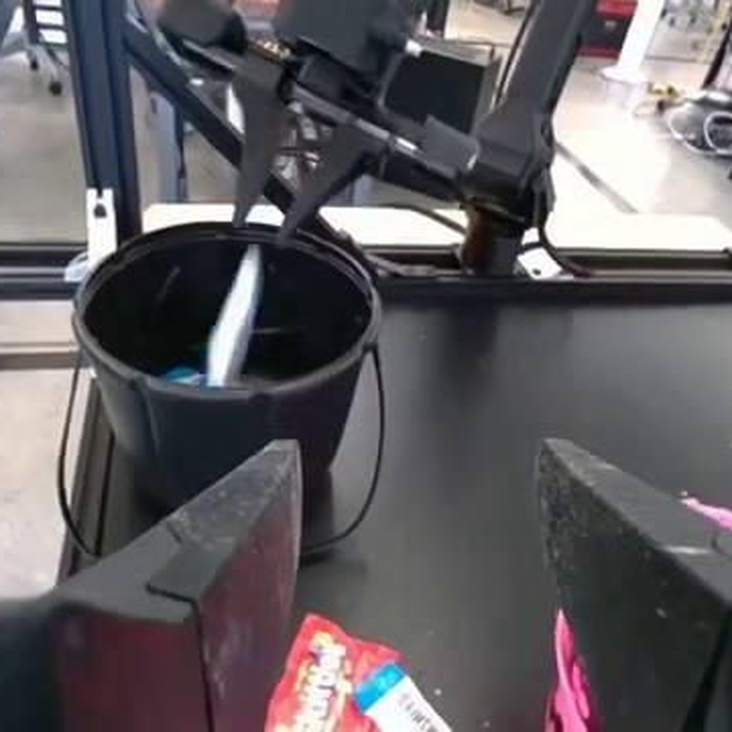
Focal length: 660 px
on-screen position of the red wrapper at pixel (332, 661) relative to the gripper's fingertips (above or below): Below.
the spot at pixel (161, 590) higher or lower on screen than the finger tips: Lower.
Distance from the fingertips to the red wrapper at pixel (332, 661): 29 centimetres.
